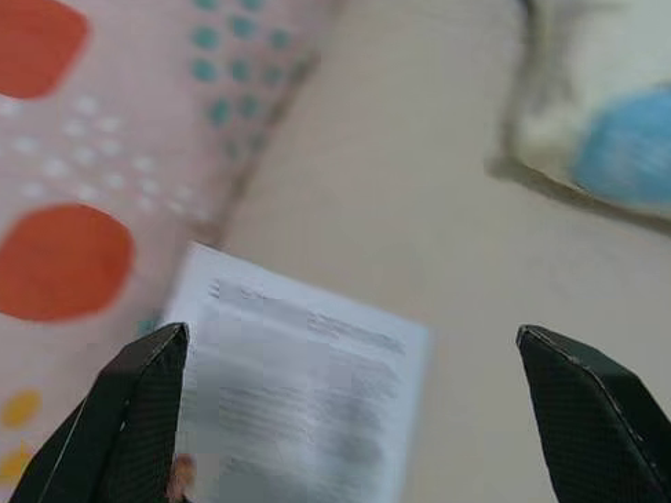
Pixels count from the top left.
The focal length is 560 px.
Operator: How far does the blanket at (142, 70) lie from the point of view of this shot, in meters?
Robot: 0.282 m
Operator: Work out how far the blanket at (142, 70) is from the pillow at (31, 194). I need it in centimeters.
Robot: 8.5 cm
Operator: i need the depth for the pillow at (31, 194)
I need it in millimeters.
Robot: 243 mm
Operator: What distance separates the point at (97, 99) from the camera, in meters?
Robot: 0.268 m
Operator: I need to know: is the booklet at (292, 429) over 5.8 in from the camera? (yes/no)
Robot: yes
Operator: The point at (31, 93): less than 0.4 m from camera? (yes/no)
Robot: yes
